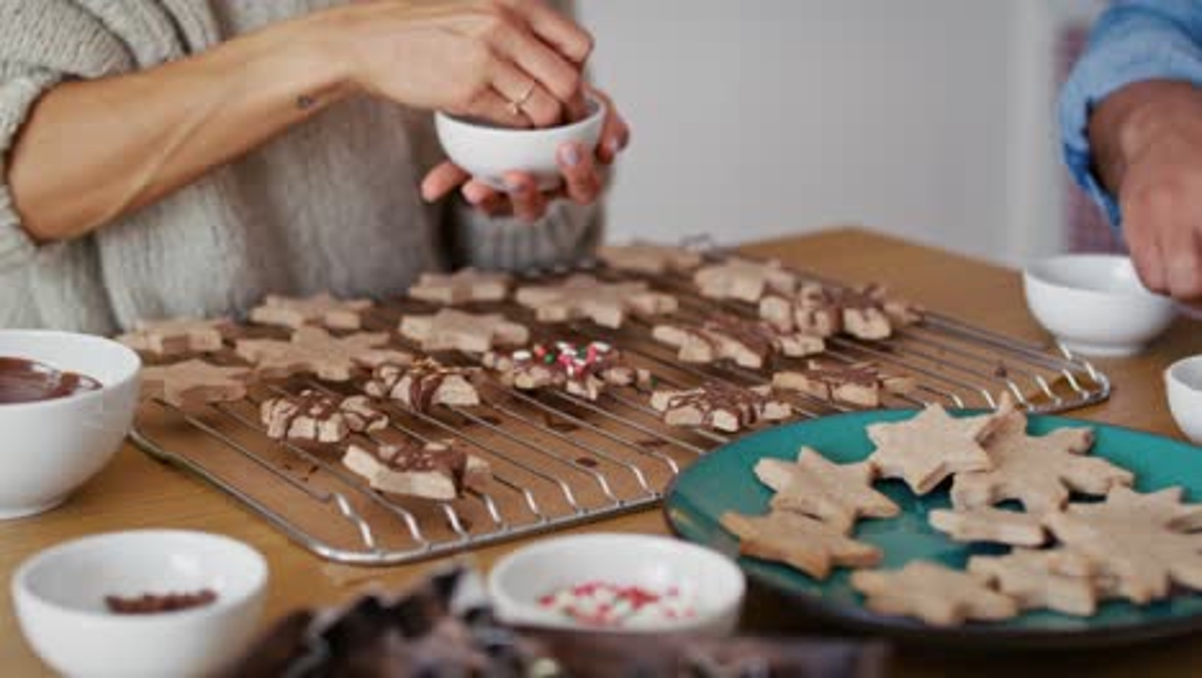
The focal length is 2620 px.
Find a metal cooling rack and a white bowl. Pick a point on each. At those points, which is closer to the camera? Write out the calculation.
Metal cooling rack: pixel (556, 427), depth ≈ 123.8 cm
White bowl: pixel (620, 568), depth ≈ 99.9 cm
Compare the depths: 99.9 < 123.8
Closer to the camera: white bowl
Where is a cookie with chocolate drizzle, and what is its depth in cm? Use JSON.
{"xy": [566, 368], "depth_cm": 128.3}
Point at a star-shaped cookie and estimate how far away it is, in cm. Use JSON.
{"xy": [319, 353], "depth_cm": 132.1}
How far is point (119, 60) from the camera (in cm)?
141.8
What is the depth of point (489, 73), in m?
1.335
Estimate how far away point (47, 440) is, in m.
1.107
